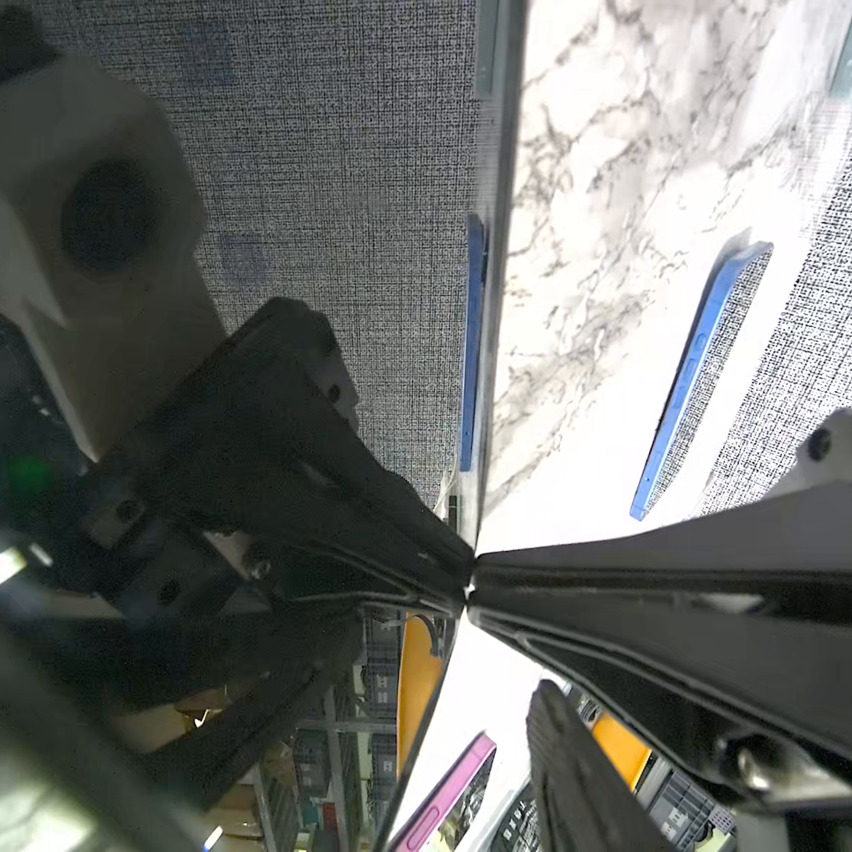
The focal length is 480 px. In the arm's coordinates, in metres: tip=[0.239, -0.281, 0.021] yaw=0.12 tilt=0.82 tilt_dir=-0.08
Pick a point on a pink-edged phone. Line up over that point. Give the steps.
Pink-edged phone: at (425, 821)
Going straight down, the gripper lands at: (409, 712)
Offset right in the image ≈ -0.017 m (measured parallel to the ground, though from here the point appears right of the landing spot)
Offset up in the image ≈ 0.024 m (measured parallel to the ground, though from here the point appears below the landing spot)
Image right, in the arm's axes = (cos(yaw), sin(yaw)) = (cos(0.12), sin(0.12)) = (0.993, 0.120)
Image up, in the arm's axes = (-sin(yaw), cos(yaw)) = (-0.120, 0.993)
Move = offset right * image right + offset up * image up = -0.017 * (0.993, 0.120) + 0.024 * (-0.120, 0.993) = (-0.020, 0.022) m
Target = tip + move = (0.239, -0.281) + (-0.020, 0.022) = (0.219, -0.259) m
Length of the move = sqrt((-0.020)^2 + 0.022^2) = 0.030 m
Lined up before the move (within 0.02 m)? 0.030 >= 0.02, so no
